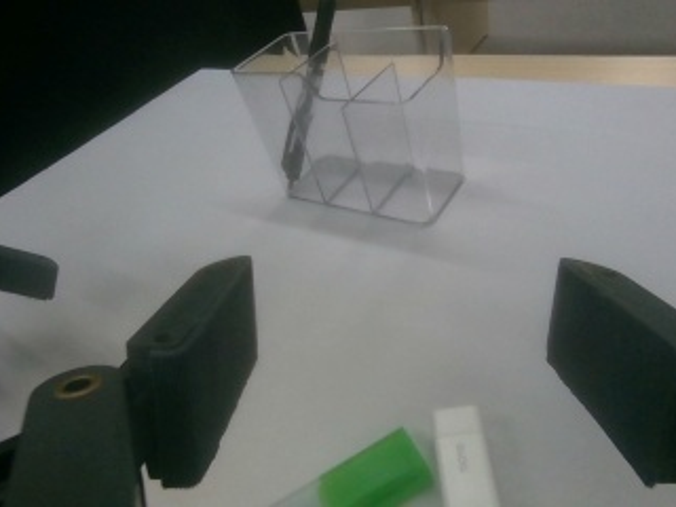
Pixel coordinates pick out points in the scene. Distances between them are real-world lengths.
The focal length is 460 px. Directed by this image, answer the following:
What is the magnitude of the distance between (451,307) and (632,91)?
247 millimetres

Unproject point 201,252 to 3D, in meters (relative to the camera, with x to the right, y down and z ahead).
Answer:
(-0.098, -0.001, 0.337)

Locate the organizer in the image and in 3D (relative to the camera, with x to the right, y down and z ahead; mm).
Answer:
[368, 127], at (17, -71, 259)

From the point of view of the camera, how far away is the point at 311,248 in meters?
0.31

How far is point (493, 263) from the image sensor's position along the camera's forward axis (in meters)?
0.26

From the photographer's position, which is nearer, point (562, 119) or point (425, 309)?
point (425, 309)

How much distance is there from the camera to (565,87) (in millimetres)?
370

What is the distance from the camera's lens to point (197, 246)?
13.57 inches

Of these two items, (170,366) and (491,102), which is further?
(491,102)

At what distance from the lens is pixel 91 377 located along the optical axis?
6.6 cm

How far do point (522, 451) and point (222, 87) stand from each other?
21.09 inches

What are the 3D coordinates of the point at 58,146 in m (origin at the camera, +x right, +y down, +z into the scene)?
(-0.695, -0.266, 1.170)

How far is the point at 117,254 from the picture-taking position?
0.36 meters

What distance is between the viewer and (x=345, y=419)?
0.694ft

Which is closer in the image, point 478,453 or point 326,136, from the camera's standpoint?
point 478,453

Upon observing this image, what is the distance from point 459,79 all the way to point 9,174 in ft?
3.62

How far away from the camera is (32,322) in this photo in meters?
0.33

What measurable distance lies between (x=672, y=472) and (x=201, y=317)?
0.254 ft
